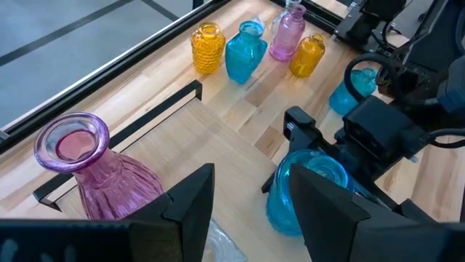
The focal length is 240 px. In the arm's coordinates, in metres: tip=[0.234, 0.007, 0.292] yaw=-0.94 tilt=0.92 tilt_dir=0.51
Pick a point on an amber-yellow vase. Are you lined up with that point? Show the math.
Amber-yellow vase: at (207, 39)
Where the gripper would land if it went straight down: (219, 232)
Offset right in the image ≈ -0.032 m
Offset up in the image ≈ 0.364 m
Image right, in the arm's axes = (cos(yaw), sin(yaw)) = (cos(-0.94), sin(-0.94)) = (0.590, -0.808)
Image up, in the arm's axes = (-sin(yaw), cos(yaw)) = (0.808, 0.590)
Move = offset right × image right + offset up × image up = -0.032 × (0.590, -0.808) + 0.364 × (0.808, 0.590) = (0.275, 0.241) m
New position = tip + move = (0.234, 0.007) + (0.275, 0.241) = (0.509, 0.248) m
Distance to move = √(0.275² + 0.241²) = 0.366 m
Lined up (within 0.02 m)? 0.366 ≥ 0.02, so no
